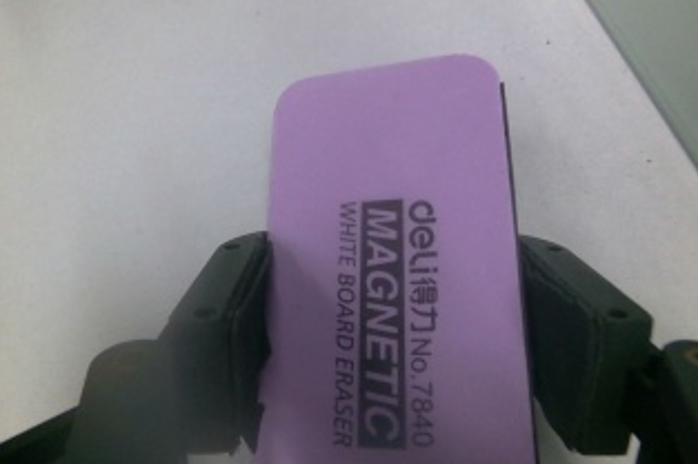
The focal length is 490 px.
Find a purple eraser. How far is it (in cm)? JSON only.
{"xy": [394, 394], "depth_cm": 7.5}
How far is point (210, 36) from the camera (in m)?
0.158
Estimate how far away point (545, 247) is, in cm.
8.8
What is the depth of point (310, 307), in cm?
8.3
